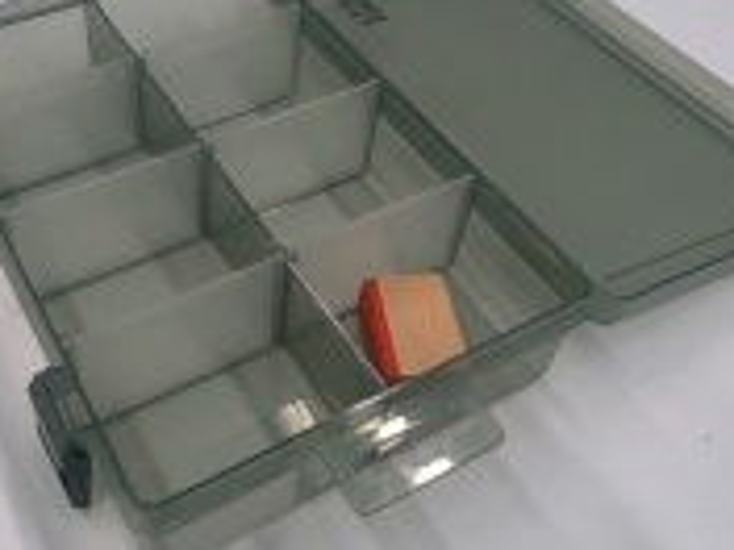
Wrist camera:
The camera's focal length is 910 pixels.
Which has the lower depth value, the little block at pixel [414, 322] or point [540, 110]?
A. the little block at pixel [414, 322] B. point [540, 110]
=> A
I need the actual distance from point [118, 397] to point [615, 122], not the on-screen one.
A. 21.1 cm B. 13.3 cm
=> A
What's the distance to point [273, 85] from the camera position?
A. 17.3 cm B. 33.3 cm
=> B
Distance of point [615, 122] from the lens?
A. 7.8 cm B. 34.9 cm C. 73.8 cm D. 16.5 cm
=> B
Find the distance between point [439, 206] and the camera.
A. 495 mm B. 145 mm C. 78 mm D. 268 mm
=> D
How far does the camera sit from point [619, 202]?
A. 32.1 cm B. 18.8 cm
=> A
